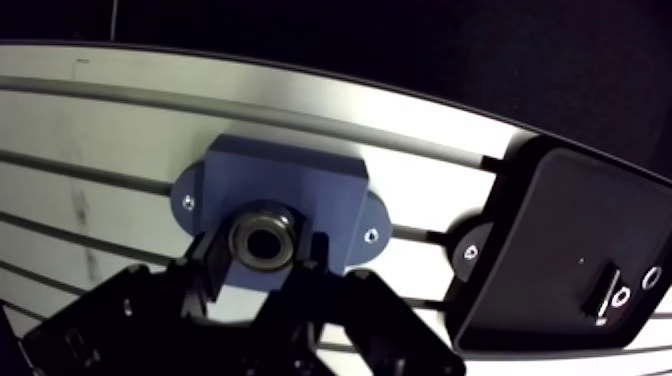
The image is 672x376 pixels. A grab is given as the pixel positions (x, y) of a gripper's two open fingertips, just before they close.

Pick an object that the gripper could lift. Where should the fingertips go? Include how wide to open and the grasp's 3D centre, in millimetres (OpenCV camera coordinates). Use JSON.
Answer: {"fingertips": [[579, 296], [633, 295]], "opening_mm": 68, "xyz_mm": [215, 76, 234]}

